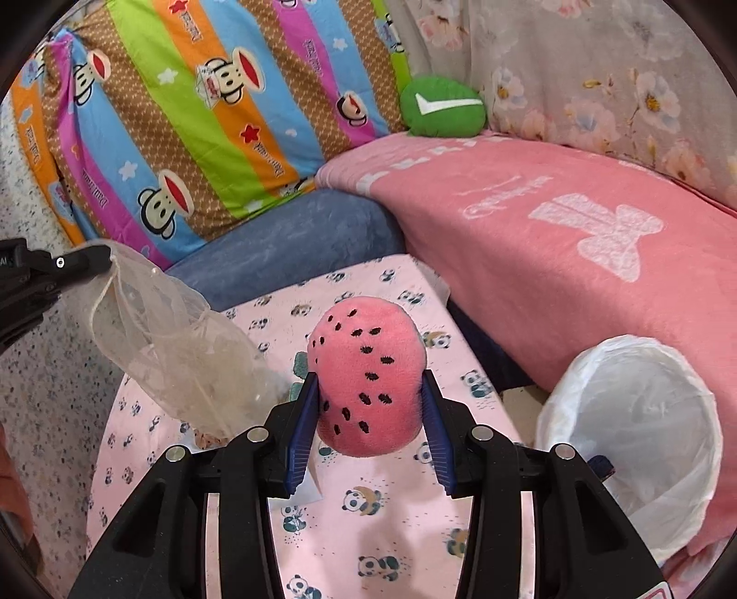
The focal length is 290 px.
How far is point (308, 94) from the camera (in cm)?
75.4
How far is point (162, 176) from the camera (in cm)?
64.1
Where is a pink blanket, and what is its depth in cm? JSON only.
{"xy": [564, 250], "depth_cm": 32.4}
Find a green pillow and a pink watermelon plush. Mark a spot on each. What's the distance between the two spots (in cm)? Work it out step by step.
Green pillow: pixel (438, 107), depth ≈ 89.9 cm
Pink watermelon plush: pixel (367, 356), depth ≈ 11.3 cm
Difference in the image plane ≈ 86.5 cm
Depth difference = 89.9 - 11.3 = 78.6 cm
Distance = √(difference in the image plane² + depth difference²) = √(86.5² + 78.6²) = 116.9 cm
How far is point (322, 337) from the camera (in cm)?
12.6
